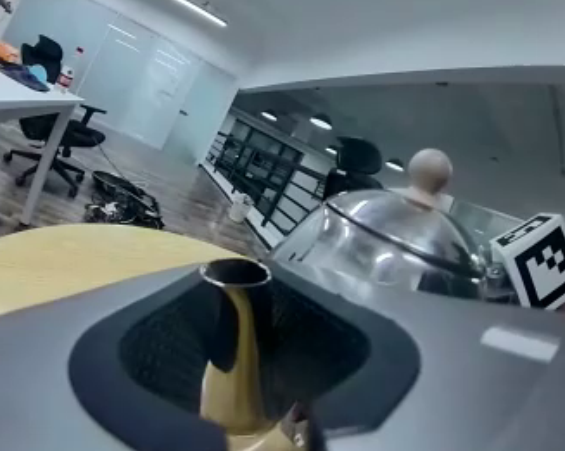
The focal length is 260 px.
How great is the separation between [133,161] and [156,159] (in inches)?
34.12

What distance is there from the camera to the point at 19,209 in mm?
1138

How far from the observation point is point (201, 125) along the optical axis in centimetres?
545.2

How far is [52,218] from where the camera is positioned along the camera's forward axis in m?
1.28

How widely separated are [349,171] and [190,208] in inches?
87.12

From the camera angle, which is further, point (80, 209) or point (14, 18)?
point (14, 18)

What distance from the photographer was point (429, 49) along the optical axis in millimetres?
1930

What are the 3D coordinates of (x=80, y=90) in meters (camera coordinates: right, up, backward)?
(-4.098, 2.472, -3.807)

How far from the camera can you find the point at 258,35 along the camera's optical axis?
16.348ft

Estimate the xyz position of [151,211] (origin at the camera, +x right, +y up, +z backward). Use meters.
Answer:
(-1.030, 0.067, -1.935)

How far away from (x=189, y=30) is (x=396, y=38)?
460.7cm

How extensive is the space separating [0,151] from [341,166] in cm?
255.4

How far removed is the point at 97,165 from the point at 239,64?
437.0cm

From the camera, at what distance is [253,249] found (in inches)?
109.85

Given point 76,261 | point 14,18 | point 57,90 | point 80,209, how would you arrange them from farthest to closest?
point 14,18, point 80,209, point 57,90, point 76,261

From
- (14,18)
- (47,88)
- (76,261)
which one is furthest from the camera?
(14,18)

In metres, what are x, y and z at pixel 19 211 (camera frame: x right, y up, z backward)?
(-1.531, -0.044, -1.131)

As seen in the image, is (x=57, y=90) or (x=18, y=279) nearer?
(x=18, y=279)

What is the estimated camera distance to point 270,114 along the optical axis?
5822 mm

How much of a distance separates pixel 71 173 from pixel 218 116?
4.31m

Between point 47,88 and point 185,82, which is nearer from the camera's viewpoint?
point 47,88

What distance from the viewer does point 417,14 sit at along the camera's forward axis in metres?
2.04

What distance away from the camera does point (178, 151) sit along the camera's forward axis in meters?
5.46
